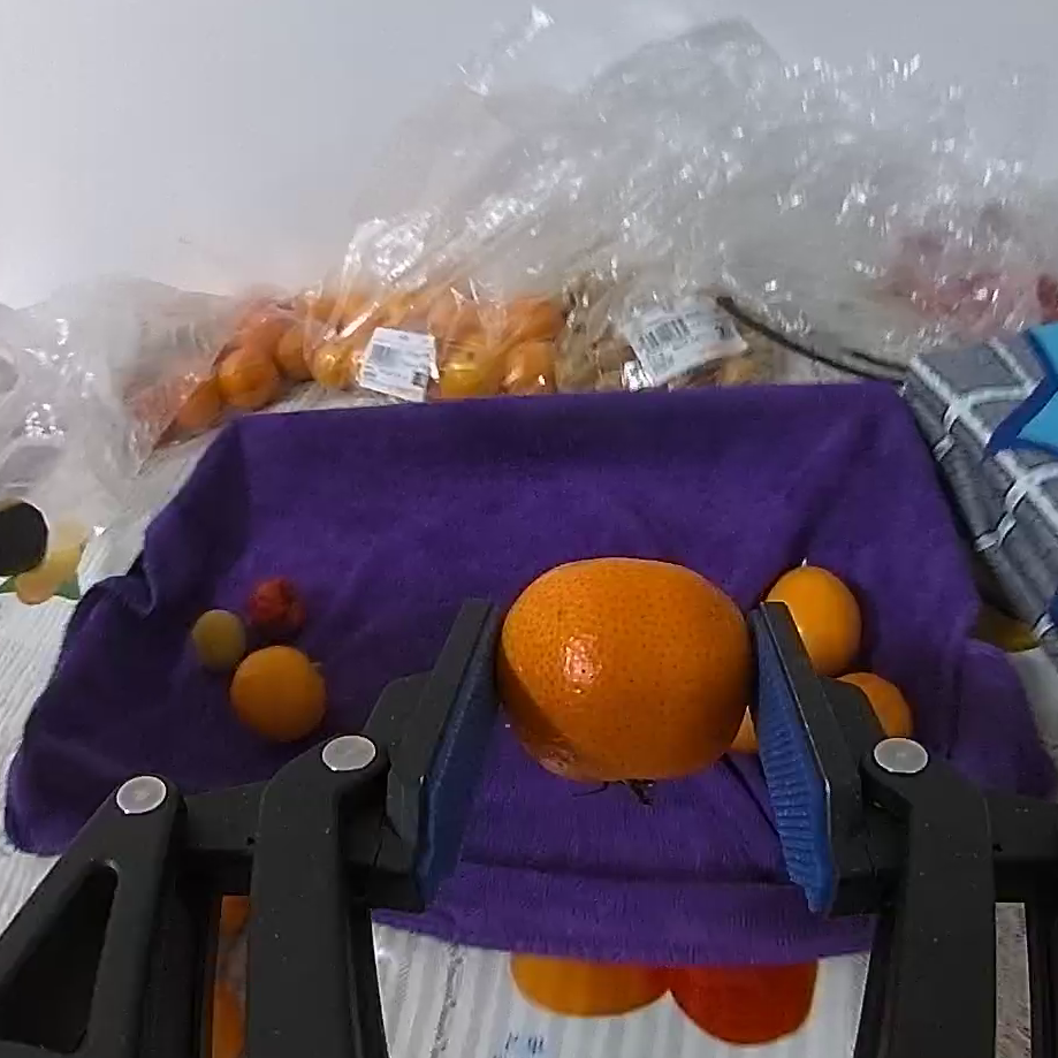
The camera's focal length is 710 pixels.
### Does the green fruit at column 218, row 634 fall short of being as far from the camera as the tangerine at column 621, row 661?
no

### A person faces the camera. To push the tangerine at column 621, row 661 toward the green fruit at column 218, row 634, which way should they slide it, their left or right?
right

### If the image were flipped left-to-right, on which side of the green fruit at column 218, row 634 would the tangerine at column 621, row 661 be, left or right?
left

